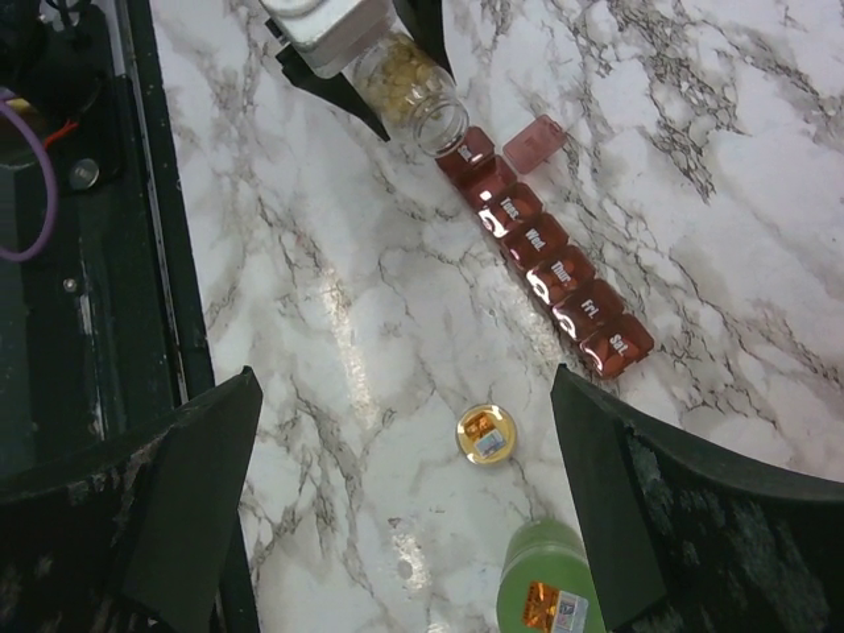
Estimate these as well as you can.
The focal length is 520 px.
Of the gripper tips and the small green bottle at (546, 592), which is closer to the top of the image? The gripper tips
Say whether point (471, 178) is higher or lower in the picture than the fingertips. Higher
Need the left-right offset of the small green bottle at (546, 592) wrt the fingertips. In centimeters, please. right: 5.8
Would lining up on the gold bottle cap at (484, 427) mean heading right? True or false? True
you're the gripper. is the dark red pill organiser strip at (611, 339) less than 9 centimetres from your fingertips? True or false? False
